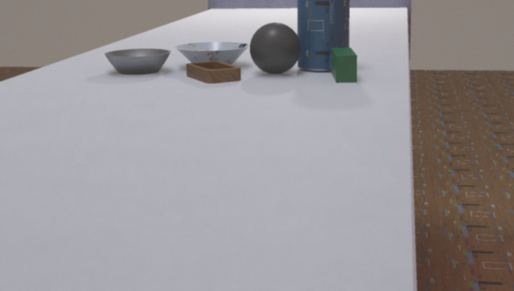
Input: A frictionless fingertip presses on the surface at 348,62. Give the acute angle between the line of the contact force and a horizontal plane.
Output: 0 degrees
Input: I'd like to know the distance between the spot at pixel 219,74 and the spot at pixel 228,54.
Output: 0.11m
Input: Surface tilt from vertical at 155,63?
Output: 35 degrees
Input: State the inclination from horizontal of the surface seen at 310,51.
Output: 90 degrees
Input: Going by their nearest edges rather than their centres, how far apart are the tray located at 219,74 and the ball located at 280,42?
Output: 0.03m
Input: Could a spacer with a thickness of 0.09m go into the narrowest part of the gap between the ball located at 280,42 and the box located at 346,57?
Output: No
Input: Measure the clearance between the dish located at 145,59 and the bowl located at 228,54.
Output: 0.01m
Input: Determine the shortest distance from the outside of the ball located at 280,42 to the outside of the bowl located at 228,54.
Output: 0.03m
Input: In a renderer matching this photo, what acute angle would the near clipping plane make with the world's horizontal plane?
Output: 76 degrees
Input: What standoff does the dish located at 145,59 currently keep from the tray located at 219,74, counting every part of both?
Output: 0.04m
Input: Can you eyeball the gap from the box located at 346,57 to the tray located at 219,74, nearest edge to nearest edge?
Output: 0.12m
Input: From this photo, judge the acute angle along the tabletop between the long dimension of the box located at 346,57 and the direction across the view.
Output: 89 degrees
